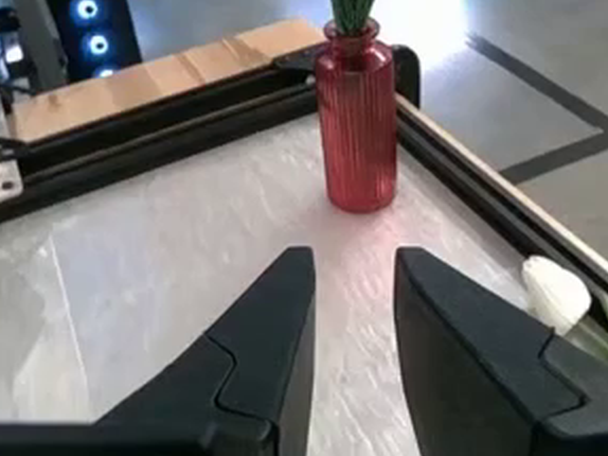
- From the camera, how far is the spot at (x=162, y=257) (inches)?
- about 19.1 inches
- depth from camera for the spot at (x=47, y=367)
I need it in inches.
- about 16.6 inches
- Which is the more distant of the spot at (x=520, y=399) and the spot at (x=524, y=83)?
- the spot at (x=524, y=83)
- How far does the camera sit from the spot at (x=564, y=234) (inches)?
- about 17.3 inches
- how far is the spot at (x=501, y=361) from the spot at (x=524, y=83) in real life
I need it in inches.
- about 88.0 inches
- Find the depth of the spot at (x=543, y=54). I need it in inches.
- about 89.4 inches
- What distance separates the spot at (x=501, y=361) from the camera (inches)?
- about 2.8 inches
